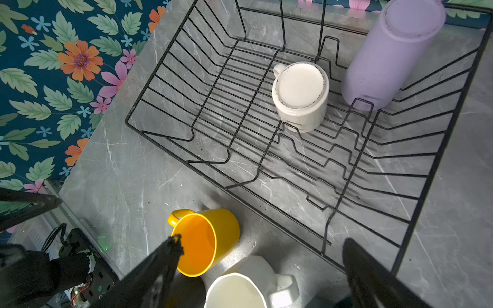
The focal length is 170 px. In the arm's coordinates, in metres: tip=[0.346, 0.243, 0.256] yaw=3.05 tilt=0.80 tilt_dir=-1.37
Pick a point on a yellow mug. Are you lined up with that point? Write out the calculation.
Yellow mug: pixel (218, 236)
Spot straight below the gripper: (293, 217)
Gap right in the image ≈ -0.103 m
Gap up in the image ≈ -0.022 m
Image right, in the arm's axes = (cos(yaw), sin(yaw)) = (cos(3.05), sin(3.05)) = (-0.996, 0.091)
Image up, in the arm's axes = (-sin(yaw), cos(yaw)) = (-0.091, -0.996)
Move = gap right × image right + gap up × image up = -0.103 × (-0.996, 0.091) + (-0.022) × (-0.091, -0.996) = (0.105, 0.013) m
New position = tip + move = (0.346, 0.243) + (0.105, 0.013) = (0.451, 0.256) m
Length of the move = √(0.105² + 0.013²) = 0.106 m
Lined up (within 0.02 m)? 0.106 ≥ 0.02, so no
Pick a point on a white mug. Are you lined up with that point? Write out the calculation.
White mug: pixel (300, 87)
Spot straight below the gripper: (293, 217)
Gap right in the image ≈ 0.030 m
Gap up in the image ≈ 0.172 m
Image right, in the arm's axes = (cos(yaw), sin(yaw)) = (cos(3.05), sin(3.05)) = (-0.996, 0.091)
Image up, in the arm's axes = (-sin(yaw), cos(yaw)) = (-0.091, -0.996)
Move = gap right × image right + gap up × image up = 0.030 × (-0.996, 0.091) + 0.172 × (-0.091, -0.996) = (-0.046, -0.169) m
New position = tip + move = (0.346, 0.243) + (-0.046, -0.169) = (0.300, 0.074) m
Length of the move = √((-0.046)² + (-0.169)²) = 0.175 m
Lined up (within 0.02 m)? 0.175 ≥ 0.02, so no
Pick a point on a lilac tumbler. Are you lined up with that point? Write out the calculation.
Lilac tumbler: pixel (408, 25)
Spot straight below the gripper: (293, 217)
Gap right in the image ≈ 0.145 m
Gap up in the image ≈ 0.189 m
Image right, in the arm's axes = (cos(yaw), sin(yaw)) = (cos(3.05), sin(3.05)) = (-0.996, 0.091)
Image up, in the arm's axes = (-sin(yaw), cos(yaw)) = (-0.091, -0.996)
Move = gap right × image right + gap up × image up = 0.145 × (-0.996, 0.091) + 0.189 × (-0.091, -0.996) = (-0.162, -0.175) m
New position = tip + move = (0.346, 0.243) + (-0.162, -0.175) = (0.184, 0.068) m
Length of the move = √((-0.162)² + (-0.175)²) = 0.238 m
Lined up (within 0.02 m)? 0.238 ≥ 0.02, so no
